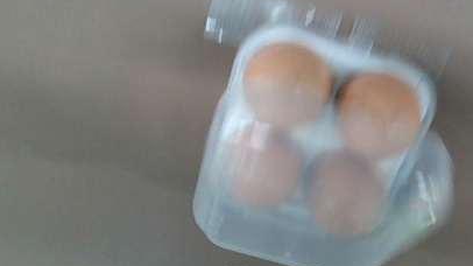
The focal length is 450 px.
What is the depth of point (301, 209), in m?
0.253
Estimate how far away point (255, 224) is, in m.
0.270
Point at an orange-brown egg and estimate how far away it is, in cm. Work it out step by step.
Pixel: (347, 190)
Opposite edges: (308, 191), (382, 197)
Size in pixels = sqrt((382 - 308)^2 + (197 - 191)^2) = 74 px
Real size ≈ 3.9 cm
Depth = focal length * real size / size in pixels = 450 * 3.9 / 74 = 23.7 cm
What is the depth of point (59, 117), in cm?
26.4
